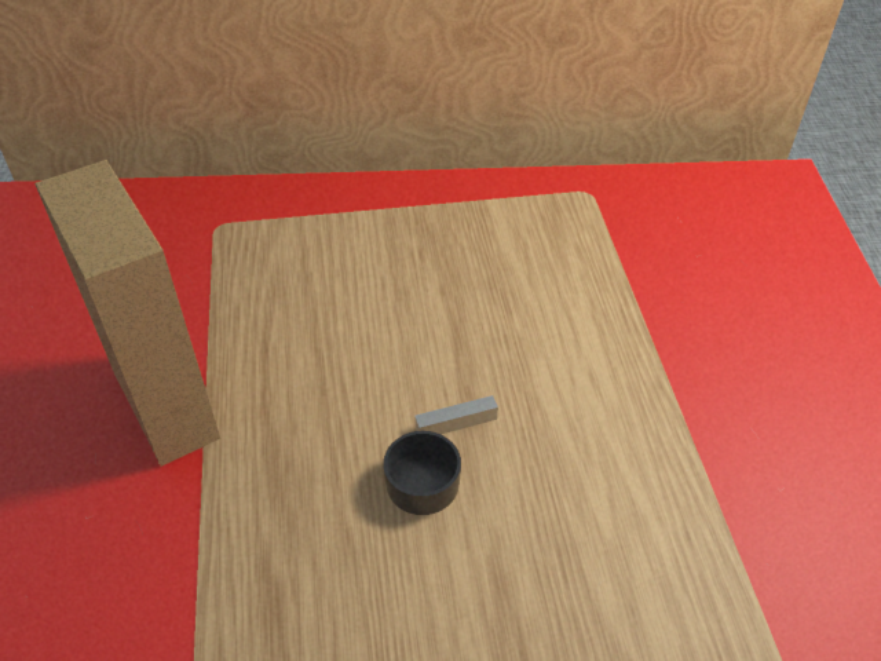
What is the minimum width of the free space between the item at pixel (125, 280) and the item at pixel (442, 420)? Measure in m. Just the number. 0.173
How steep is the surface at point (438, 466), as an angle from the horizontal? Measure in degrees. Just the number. 1
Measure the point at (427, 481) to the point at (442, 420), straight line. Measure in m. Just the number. 0.057
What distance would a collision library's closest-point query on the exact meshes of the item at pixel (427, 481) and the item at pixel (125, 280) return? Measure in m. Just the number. 0.153
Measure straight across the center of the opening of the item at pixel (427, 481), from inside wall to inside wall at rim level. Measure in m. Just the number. 0.059
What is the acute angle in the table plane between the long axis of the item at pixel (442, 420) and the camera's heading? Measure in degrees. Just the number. 72
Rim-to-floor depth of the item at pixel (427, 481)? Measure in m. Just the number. 0.026
